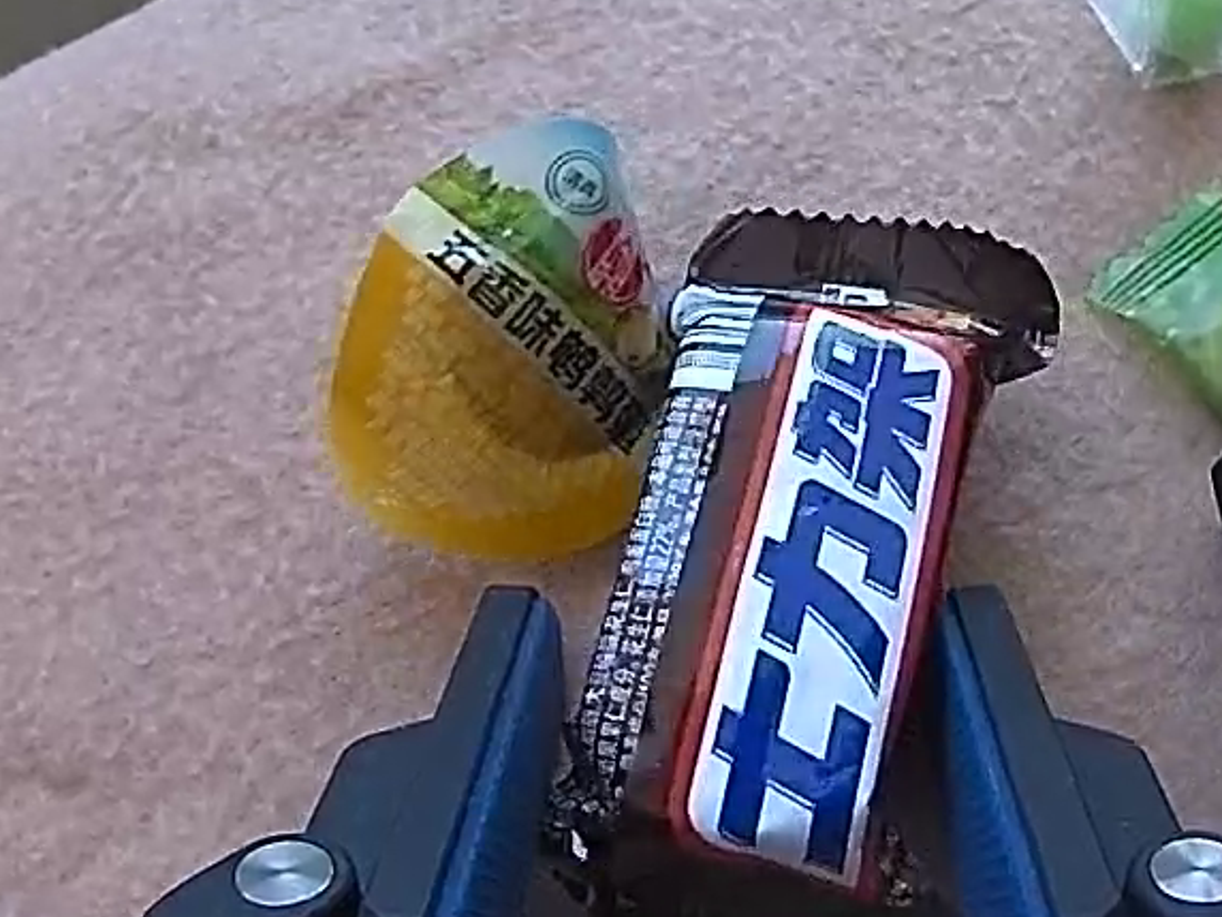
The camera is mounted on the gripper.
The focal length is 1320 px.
Before I do anything, I need to know how wide the blue-and-white label is. Answer in a sentence. The span of the blue-and-white label from edge to edge is 1.6 cm.
How far are the brown chocolate bar at pixel (x=733, y=828) and the blue-and-white label at pixel (x=829, y=597) from each other? Answer in a sentence. Taking depth into account, the brown chocolate bar at pixel (x=733, y=828) and the blue-and-white label at pixel (x=829, y=597) are 2.1 cm apart.
